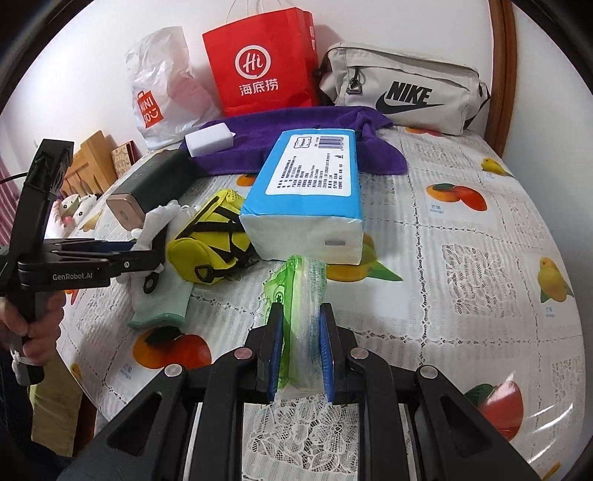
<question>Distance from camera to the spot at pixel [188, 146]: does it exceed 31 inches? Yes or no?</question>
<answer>No.</answer>
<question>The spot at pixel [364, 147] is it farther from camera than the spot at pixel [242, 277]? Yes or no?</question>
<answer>Yes.</answer>
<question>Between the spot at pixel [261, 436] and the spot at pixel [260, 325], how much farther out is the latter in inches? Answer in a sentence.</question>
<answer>Along the optical axis, the spot at pixel [260, 325] is offset behind the spot at pixel [261, 436] by 2.1 inches.</answer>
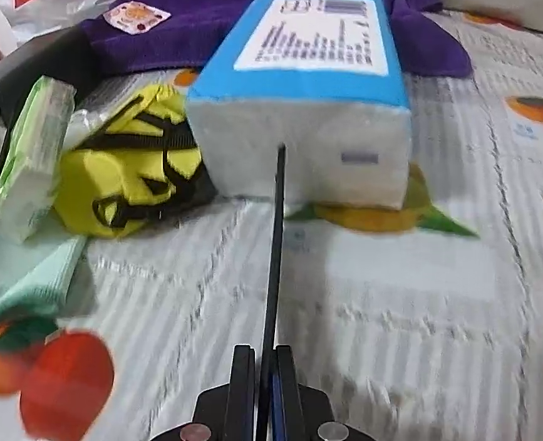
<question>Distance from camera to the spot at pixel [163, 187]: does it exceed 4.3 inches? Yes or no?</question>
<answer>Yes.</answer>
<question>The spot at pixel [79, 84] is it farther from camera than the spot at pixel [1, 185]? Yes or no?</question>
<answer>Yes.</answer>
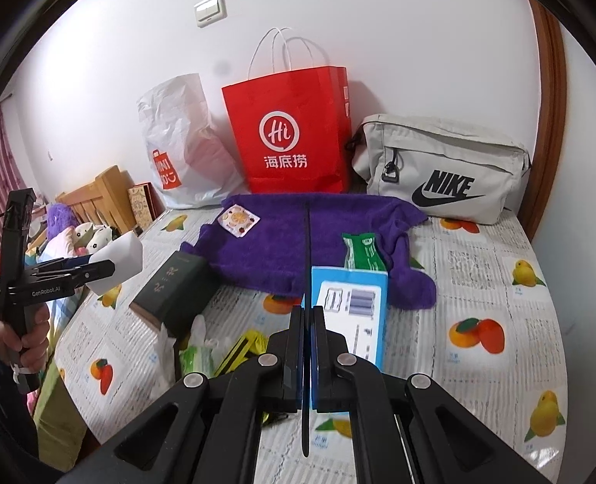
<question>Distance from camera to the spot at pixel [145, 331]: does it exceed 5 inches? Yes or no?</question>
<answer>Yes.</answer>
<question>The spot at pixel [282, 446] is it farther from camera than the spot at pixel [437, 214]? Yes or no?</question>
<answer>No.</answer>
